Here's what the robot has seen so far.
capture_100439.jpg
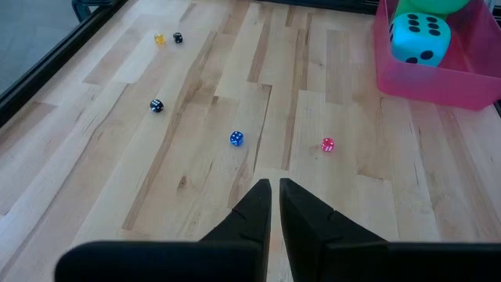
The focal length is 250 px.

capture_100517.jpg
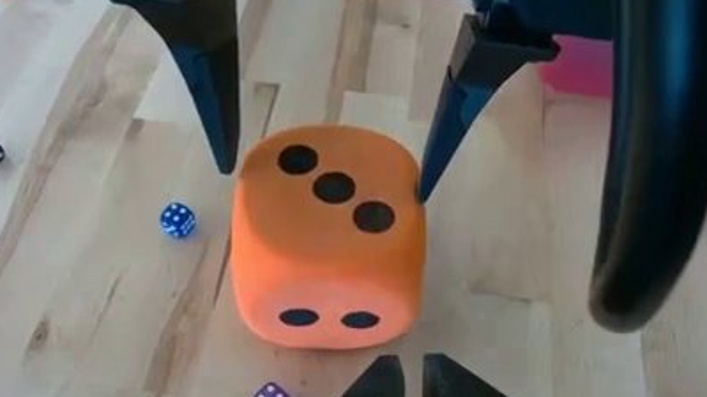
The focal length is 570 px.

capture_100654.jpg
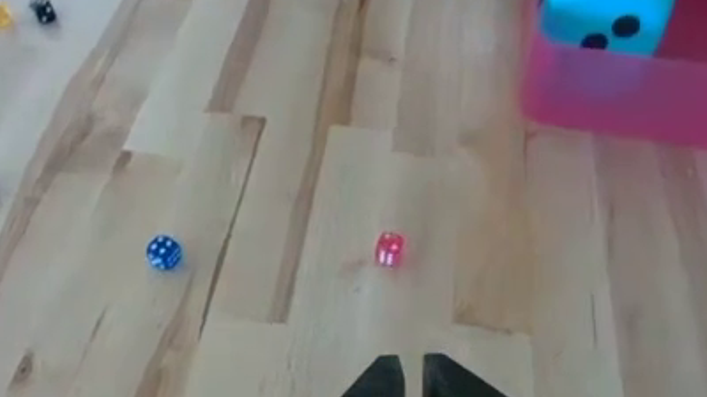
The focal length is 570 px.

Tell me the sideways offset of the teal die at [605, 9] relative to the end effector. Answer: 6 in to the right
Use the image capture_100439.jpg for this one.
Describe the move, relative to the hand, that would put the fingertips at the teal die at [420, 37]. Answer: 9 in to the right; 3 in up; 12 in forward
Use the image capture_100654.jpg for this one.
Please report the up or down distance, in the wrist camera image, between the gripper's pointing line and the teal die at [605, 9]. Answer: 4 in up
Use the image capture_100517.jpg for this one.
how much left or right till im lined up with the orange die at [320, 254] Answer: 1 in to the left
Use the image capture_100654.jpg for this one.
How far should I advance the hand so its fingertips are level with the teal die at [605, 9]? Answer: 12 in
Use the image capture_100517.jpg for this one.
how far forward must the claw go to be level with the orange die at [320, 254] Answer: 5 in
